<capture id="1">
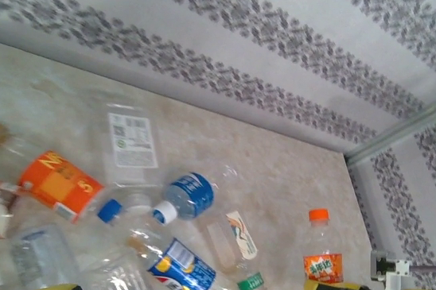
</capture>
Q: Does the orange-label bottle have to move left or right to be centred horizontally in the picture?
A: right
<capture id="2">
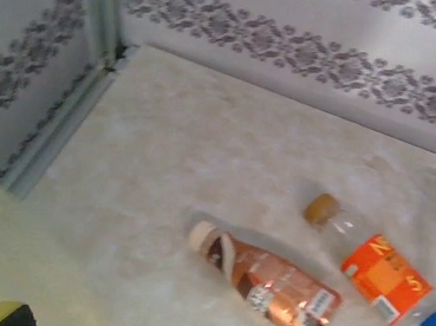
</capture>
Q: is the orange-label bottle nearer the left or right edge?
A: right
